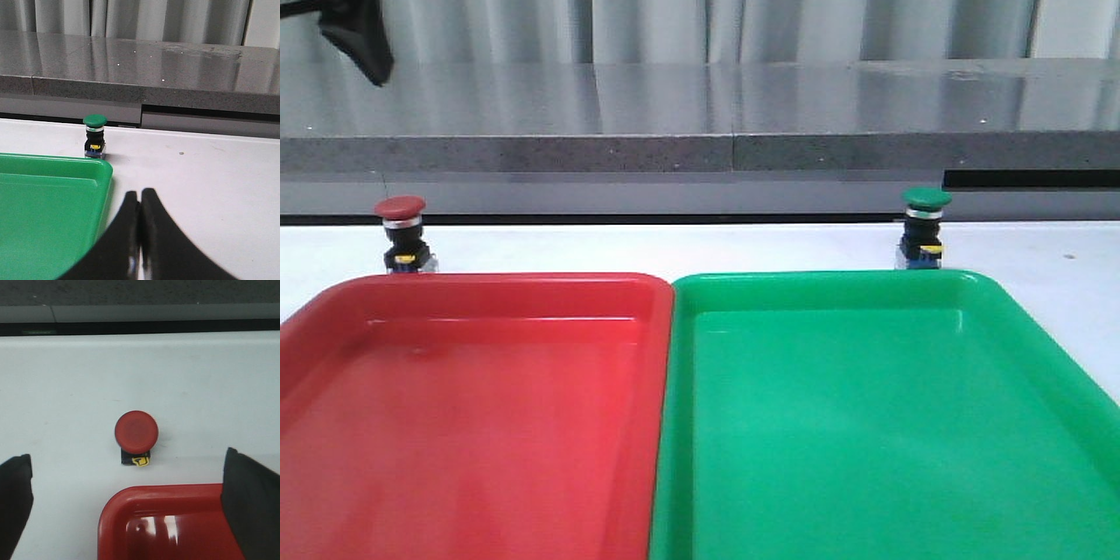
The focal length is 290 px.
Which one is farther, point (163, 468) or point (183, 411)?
point (183, 411)

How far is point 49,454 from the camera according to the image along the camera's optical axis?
0.299 m

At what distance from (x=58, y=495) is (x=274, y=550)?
237 millimetres

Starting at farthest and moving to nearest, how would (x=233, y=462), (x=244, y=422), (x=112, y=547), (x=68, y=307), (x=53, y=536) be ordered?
(x=244, y=422), (x=68, y=307), (x=53, y=536), (x=112, y=547), (x=233, y=462)

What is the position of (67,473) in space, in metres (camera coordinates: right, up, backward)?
(-0.074, -0.055, -0.294)

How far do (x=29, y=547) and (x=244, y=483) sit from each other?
9.45 inches

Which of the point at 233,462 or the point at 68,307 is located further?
the point at 68,307

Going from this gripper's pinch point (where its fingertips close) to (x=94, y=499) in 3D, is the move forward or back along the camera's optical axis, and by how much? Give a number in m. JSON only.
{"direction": "forward", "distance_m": 0.170}

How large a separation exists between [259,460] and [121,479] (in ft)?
0.482

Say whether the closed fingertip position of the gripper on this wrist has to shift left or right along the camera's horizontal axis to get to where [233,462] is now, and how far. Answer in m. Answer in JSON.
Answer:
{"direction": "right", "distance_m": 0.040}

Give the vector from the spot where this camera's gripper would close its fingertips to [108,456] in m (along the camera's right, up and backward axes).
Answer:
(-0.027, -0.010, -0.184)

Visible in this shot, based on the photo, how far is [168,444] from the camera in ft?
1.012

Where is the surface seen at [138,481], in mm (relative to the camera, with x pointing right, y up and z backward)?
(-1, -62, -293)

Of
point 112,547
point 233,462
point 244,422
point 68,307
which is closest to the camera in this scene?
point 233,462

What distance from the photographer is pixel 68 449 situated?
302mm

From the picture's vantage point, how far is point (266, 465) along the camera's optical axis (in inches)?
12.25

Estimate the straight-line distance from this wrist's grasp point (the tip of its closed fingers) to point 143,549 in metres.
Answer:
0.181

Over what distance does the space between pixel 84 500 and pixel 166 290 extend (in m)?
0.223

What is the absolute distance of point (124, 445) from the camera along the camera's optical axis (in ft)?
0.763

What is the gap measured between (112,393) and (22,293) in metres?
0.135

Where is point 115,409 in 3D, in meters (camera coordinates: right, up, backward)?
(-0.027, 0.012, -0.319)

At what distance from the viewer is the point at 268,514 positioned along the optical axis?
0.088 meters

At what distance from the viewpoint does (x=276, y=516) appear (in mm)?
84

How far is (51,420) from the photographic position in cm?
31.1

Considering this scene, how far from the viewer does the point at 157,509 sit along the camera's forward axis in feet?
0.904

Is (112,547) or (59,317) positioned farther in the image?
(59,317)

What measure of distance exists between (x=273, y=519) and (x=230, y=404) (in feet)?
0.844
